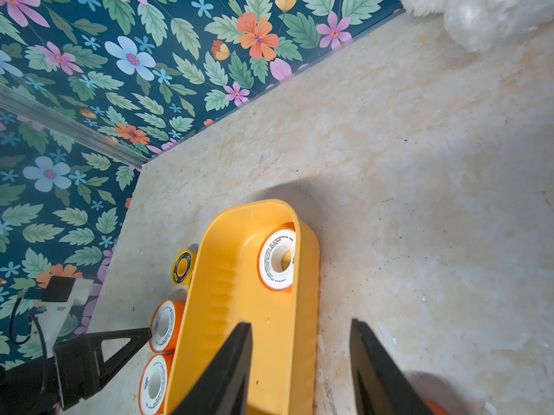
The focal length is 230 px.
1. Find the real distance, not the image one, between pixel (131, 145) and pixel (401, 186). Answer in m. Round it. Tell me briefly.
It's about 0.76 meters.
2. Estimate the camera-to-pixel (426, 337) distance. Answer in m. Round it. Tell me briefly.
Pixel (426, 337) sits about 0.19 meters away.
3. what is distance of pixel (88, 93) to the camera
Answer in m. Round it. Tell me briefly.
Around 0.57 meters.
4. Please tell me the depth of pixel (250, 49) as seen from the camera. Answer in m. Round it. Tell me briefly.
Estimated at 0.43 meters.
